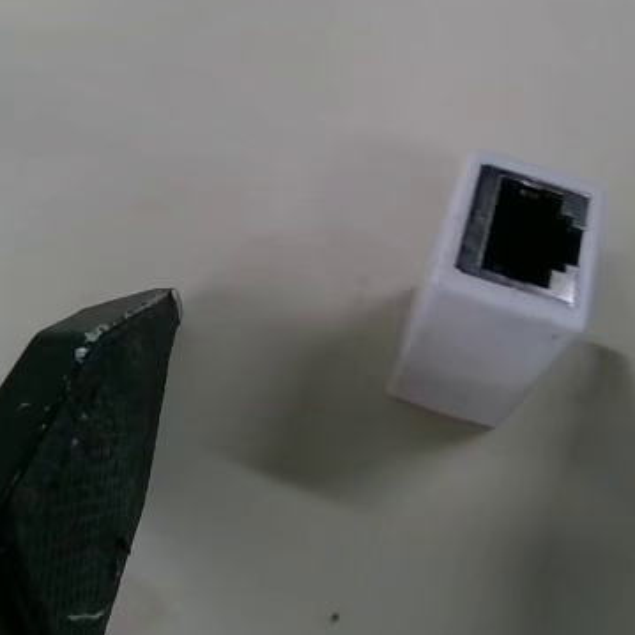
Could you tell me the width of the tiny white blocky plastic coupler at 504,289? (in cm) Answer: 2.0 cm
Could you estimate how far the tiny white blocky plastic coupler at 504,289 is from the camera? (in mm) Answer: 82 mm
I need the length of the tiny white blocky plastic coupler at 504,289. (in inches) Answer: 1.5 in
